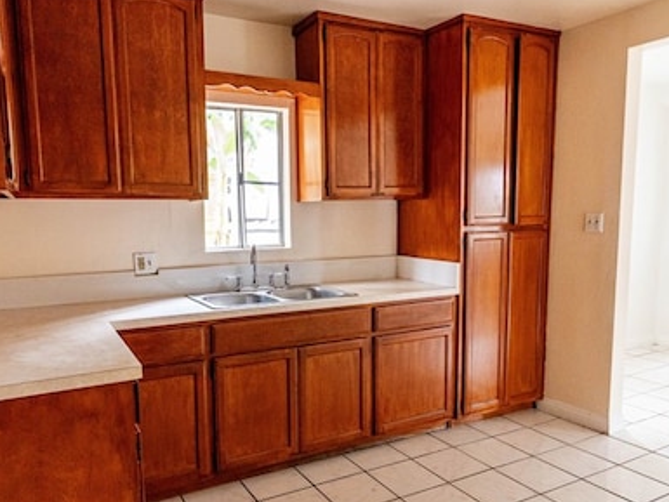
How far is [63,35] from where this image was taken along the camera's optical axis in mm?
2345

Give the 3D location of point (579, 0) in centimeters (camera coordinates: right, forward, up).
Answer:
(128, 292, 131)

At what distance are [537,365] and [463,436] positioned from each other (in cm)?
78

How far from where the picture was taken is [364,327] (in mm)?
2899

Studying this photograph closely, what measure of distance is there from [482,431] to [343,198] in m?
1.64

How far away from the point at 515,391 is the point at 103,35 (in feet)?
10.1

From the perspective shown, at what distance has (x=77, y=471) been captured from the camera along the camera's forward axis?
5.02 ft

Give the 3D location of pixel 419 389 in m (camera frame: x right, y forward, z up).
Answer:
(0.50, 3.12, -0.82)

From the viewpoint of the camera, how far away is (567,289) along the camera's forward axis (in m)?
3.42

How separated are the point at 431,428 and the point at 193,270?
170 centimetres

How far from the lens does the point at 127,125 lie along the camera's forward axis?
97.9 inches

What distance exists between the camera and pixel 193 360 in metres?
2.43

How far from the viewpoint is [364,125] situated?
10.4ft

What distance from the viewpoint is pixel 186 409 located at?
2429 mm

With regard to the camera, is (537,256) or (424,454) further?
(537,256)

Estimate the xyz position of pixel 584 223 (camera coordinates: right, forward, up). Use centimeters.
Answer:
(152, 331, 16)

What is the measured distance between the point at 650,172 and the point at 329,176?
3.67 meters

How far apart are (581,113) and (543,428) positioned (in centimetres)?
193

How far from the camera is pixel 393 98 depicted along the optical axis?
3268 millimetres

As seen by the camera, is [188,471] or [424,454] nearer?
[188,471]

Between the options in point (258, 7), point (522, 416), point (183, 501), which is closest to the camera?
point (183, 501)

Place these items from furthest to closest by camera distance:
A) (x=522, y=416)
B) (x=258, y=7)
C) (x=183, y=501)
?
(x=522, y=416) > (x=258, y=7) > (x=183, y=501)
